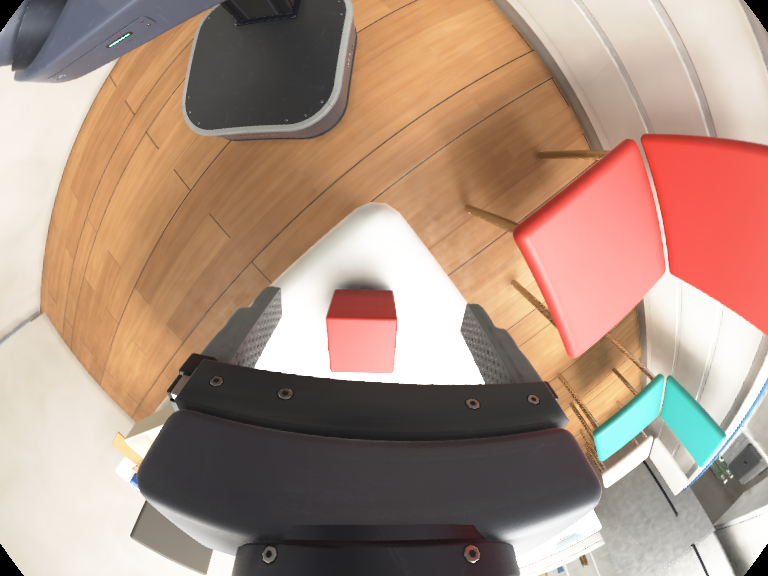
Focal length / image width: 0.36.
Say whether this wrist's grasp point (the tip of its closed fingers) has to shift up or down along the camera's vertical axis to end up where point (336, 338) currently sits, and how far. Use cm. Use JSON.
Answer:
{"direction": "down", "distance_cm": 1.9}

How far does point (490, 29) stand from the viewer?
2.121 feet

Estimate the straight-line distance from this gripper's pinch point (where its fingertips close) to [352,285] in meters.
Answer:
0.051

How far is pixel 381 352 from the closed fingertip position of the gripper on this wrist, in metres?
0.033

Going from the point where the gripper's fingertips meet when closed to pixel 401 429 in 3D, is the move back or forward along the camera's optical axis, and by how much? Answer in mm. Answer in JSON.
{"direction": "back", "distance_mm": 103}

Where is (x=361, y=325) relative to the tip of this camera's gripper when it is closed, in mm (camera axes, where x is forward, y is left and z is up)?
(7, 8, -10)

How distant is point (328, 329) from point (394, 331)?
0.041 meters

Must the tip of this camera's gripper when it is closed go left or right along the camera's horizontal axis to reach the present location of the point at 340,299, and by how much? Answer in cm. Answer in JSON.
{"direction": "left", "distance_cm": 2.4}

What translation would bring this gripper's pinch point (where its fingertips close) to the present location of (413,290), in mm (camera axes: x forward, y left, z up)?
(48, -29, 11)

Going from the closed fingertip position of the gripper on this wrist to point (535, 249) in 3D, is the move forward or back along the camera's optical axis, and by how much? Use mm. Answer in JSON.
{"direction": "forward", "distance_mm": 329}

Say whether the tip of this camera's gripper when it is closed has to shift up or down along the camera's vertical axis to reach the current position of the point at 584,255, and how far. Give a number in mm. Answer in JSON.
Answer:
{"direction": "up", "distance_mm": 85}

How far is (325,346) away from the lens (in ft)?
0.753

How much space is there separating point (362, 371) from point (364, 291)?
0.058 meters

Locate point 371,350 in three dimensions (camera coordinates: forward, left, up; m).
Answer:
(0.178, 0.008, -0.041)

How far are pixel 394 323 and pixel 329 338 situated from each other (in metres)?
0.043

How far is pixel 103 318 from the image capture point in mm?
1057

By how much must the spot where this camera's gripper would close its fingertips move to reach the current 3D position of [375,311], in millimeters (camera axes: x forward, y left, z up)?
(14, -1, -2)

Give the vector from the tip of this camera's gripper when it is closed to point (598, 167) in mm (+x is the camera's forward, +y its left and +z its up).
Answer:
(269, -467, 272)

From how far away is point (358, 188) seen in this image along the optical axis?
0.891 metres

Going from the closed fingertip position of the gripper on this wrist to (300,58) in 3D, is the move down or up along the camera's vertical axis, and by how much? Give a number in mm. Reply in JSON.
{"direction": "up", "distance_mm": 590}
